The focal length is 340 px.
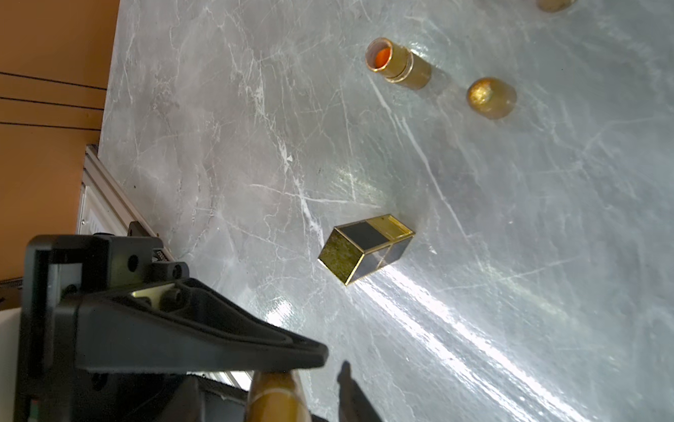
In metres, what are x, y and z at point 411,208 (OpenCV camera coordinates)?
(0.048, -0.002, 0.251)

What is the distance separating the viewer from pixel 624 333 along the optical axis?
20.3 cm

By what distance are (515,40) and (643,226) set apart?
10.7 centimetres

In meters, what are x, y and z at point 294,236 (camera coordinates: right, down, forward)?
(-0.040, 0.021, 0.307)

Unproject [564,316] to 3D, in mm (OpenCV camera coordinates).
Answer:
(119, 53, 214)

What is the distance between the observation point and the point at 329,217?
286 millimetres

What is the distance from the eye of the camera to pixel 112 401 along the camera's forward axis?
107mm

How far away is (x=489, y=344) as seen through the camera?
0.767 ft

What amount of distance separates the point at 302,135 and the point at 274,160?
0.124 ft

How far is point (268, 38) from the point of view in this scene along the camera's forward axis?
0.993 feet

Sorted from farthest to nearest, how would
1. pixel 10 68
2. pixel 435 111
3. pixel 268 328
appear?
1. pixel 10 68
2. pixel 435 111
3. pixel 268 328

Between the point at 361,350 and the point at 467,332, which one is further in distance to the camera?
the point at 361,350

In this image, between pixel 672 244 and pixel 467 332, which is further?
pixel 467 332

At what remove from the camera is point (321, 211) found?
0.948ft

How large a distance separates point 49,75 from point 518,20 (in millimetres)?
595

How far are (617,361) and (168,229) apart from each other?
421 mm

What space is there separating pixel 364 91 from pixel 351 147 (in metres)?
0.039

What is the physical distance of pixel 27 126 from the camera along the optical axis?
0.453m

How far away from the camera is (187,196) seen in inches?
15.32

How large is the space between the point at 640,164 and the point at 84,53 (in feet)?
2.110

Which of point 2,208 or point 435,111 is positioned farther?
point 2,208

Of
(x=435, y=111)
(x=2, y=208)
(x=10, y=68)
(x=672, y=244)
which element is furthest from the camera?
(x=2, y=208)

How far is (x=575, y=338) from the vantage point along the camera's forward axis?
0.212 metres
